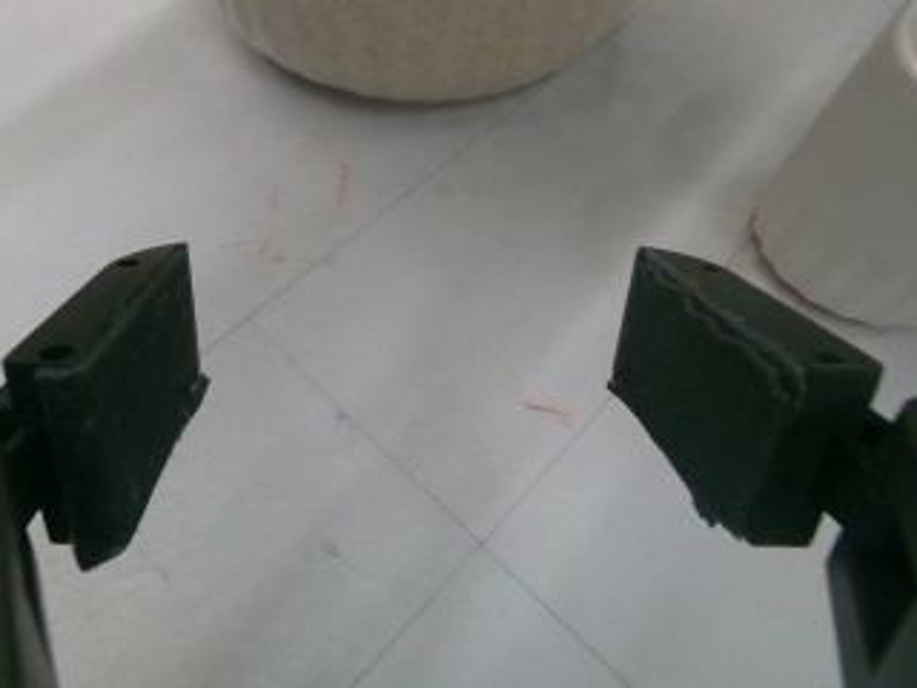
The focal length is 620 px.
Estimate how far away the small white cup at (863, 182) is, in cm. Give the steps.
Actual size: about 7.0 cm
Endpoints: (863, 58), (863, 319)
Apparent size = 319 - 58 = 261 px
Distance from the camera = focal length * actual size / apparent size = 620 * 7.0 / 261 = 16.6 cm
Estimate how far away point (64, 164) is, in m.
0.219
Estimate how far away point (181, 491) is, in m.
0.162
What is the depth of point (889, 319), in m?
0.173
